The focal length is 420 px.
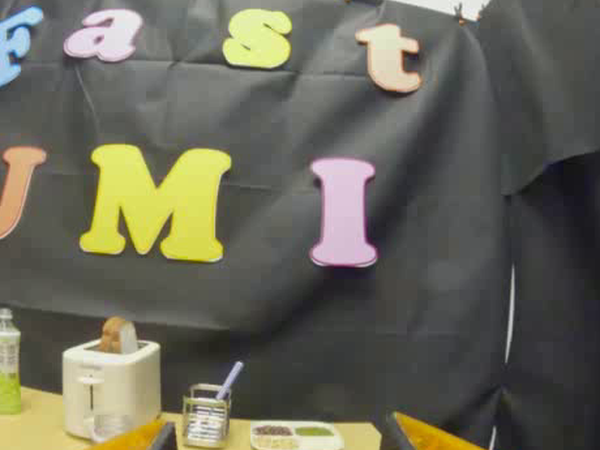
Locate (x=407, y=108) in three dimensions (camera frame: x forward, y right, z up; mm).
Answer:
(1063, 288, 359)

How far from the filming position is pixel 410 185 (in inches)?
40.20

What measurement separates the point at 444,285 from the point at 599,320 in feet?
1.310

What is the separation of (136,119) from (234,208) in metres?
0.364

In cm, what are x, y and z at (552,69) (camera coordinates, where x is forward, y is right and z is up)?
(82.4, 61.8, 44.9)

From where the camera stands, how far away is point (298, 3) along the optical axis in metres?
1.137

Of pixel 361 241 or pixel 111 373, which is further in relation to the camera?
pixel 361 241

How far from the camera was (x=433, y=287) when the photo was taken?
96.5 centimetres

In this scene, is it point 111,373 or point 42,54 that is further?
point 42,54

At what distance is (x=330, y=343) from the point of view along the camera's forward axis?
90.5cm

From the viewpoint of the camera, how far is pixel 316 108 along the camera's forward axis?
1.038 meters

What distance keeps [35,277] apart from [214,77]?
71.9cm

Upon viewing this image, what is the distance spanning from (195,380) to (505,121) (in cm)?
110.2

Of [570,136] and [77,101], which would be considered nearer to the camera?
[570,136]

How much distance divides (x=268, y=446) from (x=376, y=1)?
4.696ft

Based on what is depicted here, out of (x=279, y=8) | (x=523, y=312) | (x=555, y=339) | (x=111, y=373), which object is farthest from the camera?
(x=279, y=8)

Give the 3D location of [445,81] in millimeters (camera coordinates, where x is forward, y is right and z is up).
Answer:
(1091, 417, 477)

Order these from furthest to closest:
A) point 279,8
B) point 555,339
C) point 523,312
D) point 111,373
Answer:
1. point 279,8
2. point 523,312
3. point 555,339
4. point 111,373

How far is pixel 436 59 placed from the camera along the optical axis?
112.6 centimetres

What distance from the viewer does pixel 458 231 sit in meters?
0.996

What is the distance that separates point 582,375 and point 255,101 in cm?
104.9

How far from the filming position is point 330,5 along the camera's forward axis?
1153 millimetres

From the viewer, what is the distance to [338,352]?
902 mm
